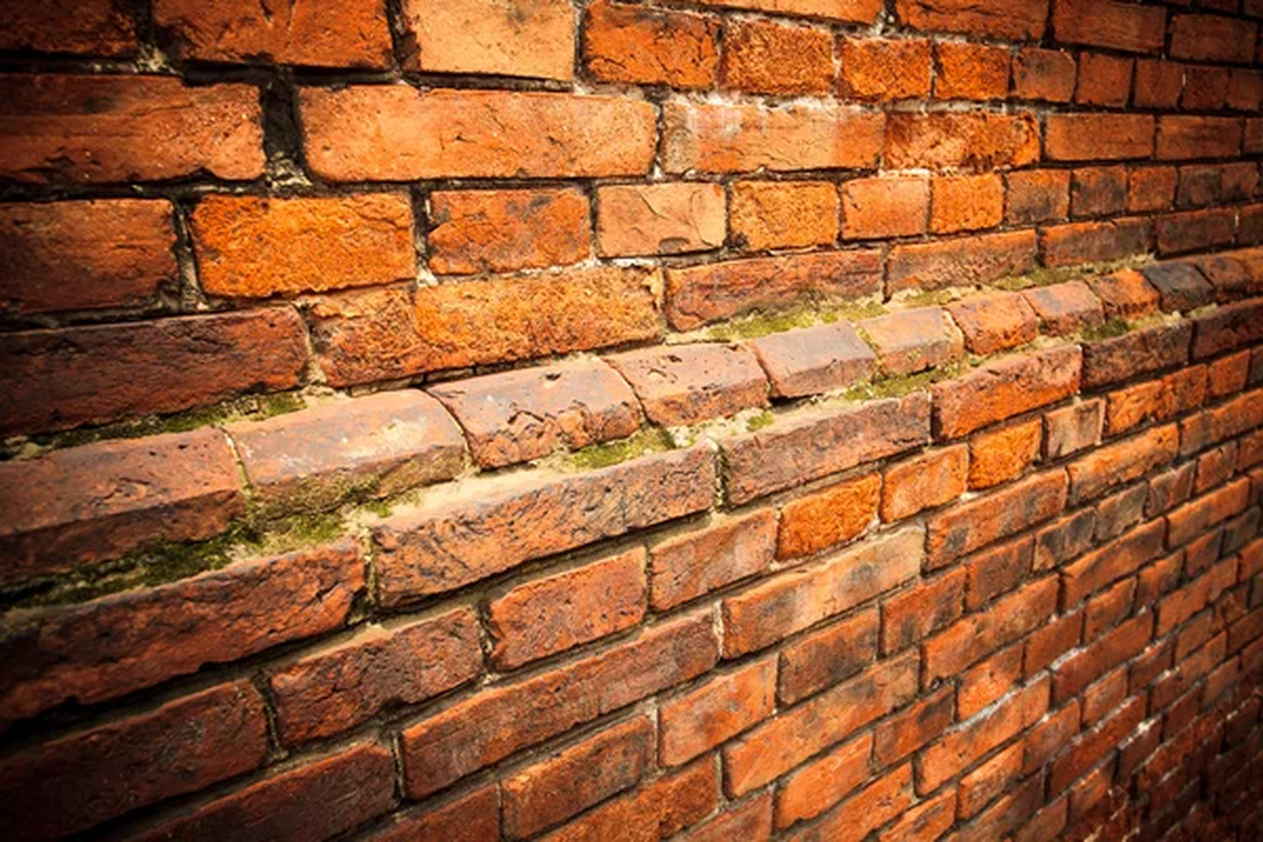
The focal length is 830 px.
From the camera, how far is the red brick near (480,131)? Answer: Around 46.3 centimetres.
